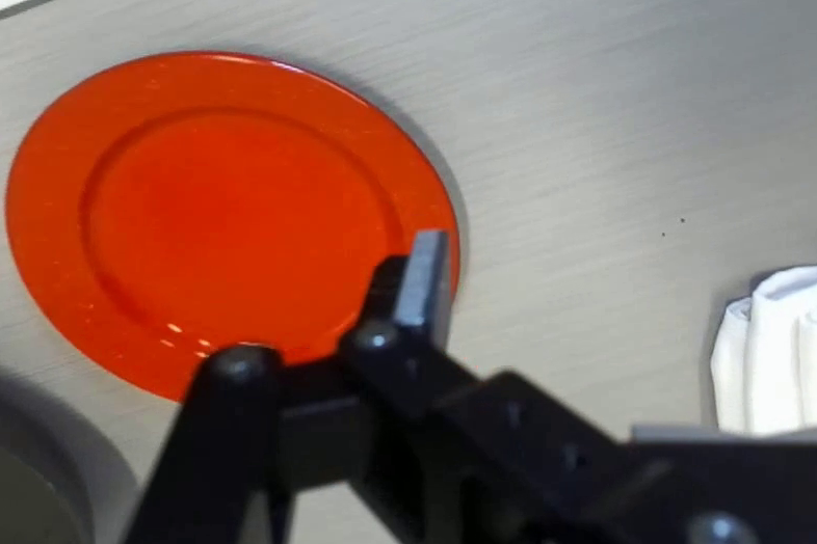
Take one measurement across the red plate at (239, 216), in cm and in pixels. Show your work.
Real size ≈ 24.9 cm
Edges: (19, 272), (419, 149)
Size in the image = √((419 - 19)² + (272 - 149)²) = 418 px
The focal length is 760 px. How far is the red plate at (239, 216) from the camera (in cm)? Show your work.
Distance from the camera = focal length × real size / size in the image = 760 × 24.9 / 418 = 45.3 cm
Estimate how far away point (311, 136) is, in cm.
42.9
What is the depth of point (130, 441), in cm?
55.0
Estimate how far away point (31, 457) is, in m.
0.492
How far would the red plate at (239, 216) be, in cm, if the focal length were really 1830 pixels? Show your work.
Distance from the camera = focal length × real size / size in the image = 1830 × 24.9 / 418 = 109.0 cm
